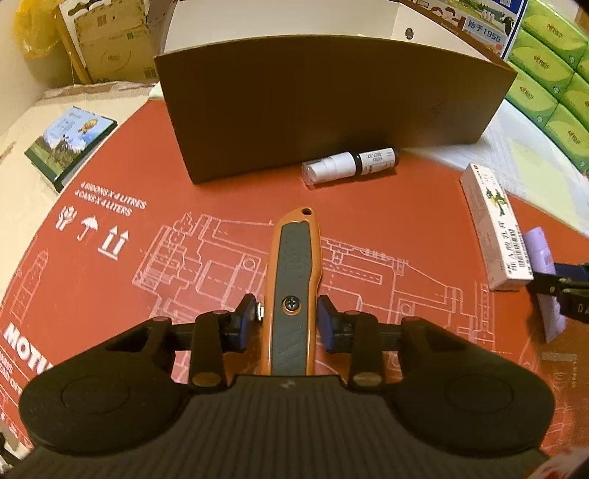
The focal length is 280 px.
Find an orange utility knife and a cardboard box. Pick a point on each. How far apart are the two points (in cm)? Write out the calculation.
Orange utility knife: at (293, 273), depth ≈ 15.5 cm
Cardboard box: at (508, 266), depth ≈ 16.5 cm
Gap across the image ≈ 17.1 cm
Depth gap = 16.5 - 15.5 = 1.0 cm
Distance = √(gap across the image² + depth gap²) = √(17.1² + 1.0²) = 17.1 cm
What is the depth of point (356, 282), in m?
0.183
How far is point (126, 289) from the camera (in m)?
0.169
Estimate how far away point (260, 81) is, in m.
0.153
